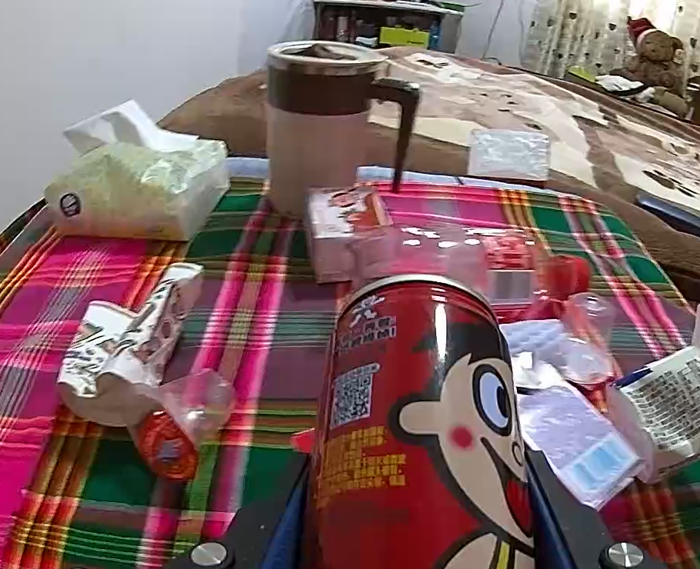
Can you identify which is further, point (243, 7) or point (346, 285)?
point (243, 7)

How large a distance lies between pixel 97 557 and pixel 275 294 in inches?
7.31

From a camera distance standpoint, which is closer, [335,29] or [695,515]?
[695,515]

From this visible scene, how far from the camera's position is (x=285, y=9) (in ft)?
6.49

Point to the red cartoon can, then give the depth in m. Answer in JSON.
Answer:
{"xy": [421, 450], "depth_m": 0.083}

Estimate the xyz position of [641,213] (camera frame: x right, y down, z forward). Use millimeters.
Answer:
(416, -116, 592)

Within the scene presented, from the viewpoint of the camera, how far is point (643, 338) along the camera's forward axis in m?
0.28

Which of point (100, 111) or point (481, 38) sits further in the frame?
point (481, 38)

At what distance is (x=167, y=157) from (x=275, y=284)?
140mm

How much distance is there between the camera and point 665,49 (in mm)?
1877

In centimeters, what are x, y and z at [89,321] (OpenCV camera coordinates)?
(-14.6, 1.6, 23.7)

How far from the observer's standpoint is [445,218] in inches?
15.48

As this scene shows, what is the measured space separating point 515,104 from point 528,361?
1096 millimetres

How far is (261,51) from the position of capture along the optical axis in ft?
6.39

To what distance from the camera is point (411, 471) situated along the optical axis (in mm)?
80

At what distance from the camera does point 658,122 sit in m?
1.39

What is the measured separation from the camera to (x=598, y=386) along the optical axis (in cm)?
24.0

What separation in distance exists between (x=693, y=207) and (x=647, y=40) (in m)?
1.91
